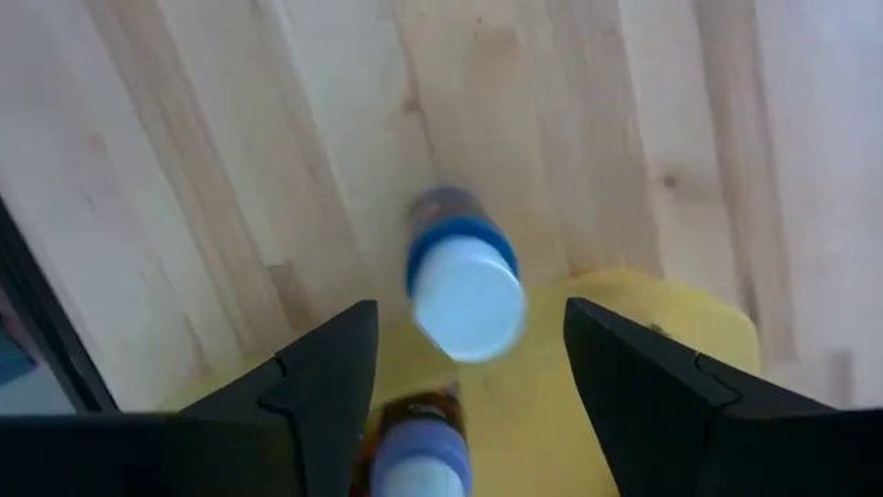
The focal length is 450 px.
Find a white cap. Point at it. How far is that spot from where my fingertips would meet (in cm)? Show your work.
Where the fingertips would meet: pixel (482, 321), depth: about 10.9 cm
White cap: pixel (467, 297), depth: about 10.7 cm
Forward = object depth - fingertip depth = 10.7 - 10.9 = -0.2 cm
Right of the fingertips: about -0.4 cm
Down from the fingertips: about -0.6 cm
Total distance = sqrt(forward^2 + right^2 + down^2) = sqrt((-0.2)^2 + (-0.4)^2 + (-0.6)^2) = 0.7 cm
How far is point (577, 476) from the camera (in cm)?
24.1
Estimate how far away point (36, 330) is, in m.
0.21
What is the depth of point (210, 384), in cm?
22.0
